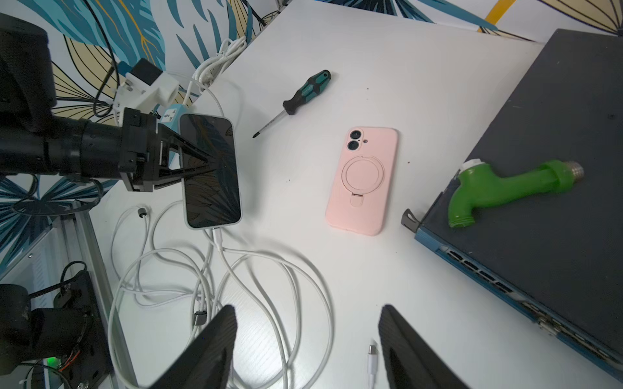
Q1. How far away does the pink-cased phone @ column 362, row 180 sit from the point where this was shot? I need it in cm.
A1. 30.5 cm.

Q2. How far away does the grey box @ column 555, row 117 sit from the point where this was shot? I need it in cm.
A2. 22.4 cm.

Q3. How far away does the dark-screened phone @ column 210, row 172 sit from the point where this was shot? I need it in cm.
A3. 31.4 cm.

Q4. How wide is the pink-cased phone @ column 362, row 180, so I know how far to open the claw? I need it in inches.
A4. 3.0 in.

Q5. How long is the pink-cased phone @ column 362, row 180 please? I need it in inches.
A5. 6.0 in.

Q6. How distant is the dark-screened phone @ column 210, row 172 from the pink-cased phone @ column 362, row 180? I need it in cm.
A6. 21.7 cm.

